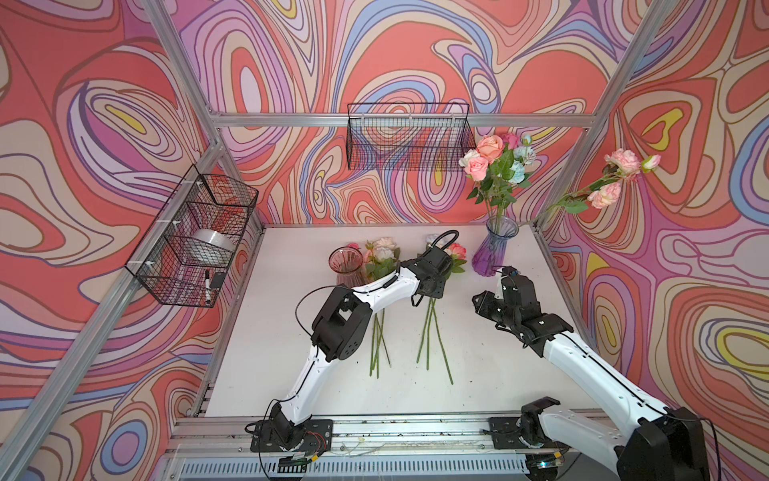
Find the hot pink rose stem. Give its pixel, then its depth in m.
(512, 141), 0.881 m
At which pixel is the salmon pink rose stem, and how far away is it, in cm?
(490, 147), 77.9 cm
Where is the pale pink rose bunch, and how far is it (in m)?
(621, 164), 0.671 m
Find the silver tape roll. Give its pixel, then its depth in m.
(207, 239), 0.751 m
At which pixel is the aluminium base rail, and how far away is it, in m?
(453, 447), 0.738 m
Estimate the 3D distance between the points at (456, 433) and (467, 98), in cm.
96.0
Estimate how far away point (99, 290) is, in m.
0.58
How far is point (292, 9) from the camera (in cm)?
73.3
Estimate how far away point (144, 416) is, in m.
0.67
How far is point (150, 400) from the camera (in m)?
0.69
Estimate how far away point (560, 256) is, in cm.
115.5
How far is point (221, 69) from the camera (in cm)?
81.9
